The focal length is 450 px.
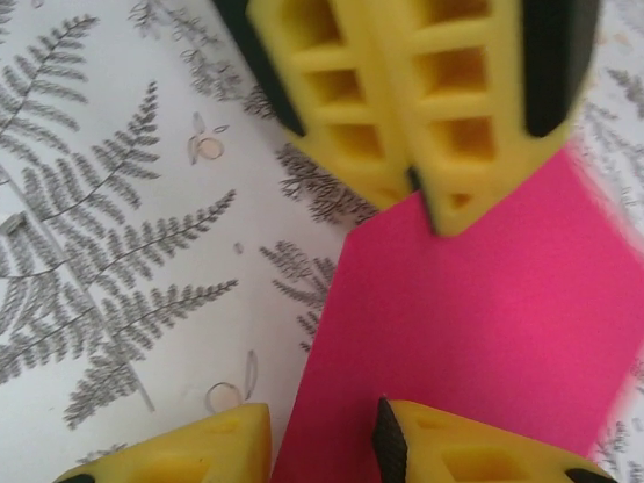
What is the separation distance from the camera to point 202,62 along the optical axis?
0.498ft

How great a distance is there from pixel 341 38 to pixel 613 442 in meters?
0.158

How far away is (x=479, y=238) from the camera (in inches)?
4.09

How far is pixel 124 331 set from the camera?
0.106 m

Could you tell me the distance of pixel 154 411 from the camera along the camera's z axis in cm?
10.1

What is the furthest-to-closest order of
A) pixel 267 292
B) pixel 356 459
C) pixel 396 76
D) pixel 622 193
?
pixel 622 193 > pixel 267 292 > pixel 356 459 > pixel 396 76

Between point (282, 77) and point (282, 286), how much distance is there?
0.063m

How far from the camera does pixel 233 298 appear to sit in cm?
12.0

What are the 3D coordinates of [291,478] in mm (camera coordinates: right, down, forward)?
(-7, 51, 96)

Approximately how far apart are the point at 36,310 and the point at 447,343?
0.310 feet

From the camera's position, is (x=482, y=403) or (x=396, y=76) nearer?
(x=396, y=76)

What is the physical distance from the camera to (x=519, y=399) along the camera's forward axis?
112 mm

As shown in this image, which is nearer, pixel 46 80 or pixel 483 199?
pixel 483 199

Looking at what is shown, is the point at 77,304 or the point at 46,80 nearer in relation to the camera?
the point at 77,304

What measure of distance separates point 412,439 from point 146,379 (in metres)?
0.063

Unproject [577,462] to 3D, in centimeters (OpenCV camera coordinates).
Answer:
(3.7, 3.2, 6.4)

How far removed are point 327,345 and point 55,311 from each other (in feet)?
0.205

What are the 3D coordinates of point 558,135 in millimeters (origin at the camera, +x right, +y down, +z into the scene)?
(35, -16, 66)

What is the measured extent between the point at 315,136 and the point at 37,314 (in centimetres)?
7.3

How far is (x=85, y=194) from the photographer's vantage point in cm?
11.6

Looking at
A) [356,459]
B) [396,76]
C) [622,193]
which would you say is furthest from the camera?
[622,193]

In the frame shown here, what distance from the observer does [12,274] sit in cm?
10.2

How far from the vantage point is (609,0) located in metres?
0.330
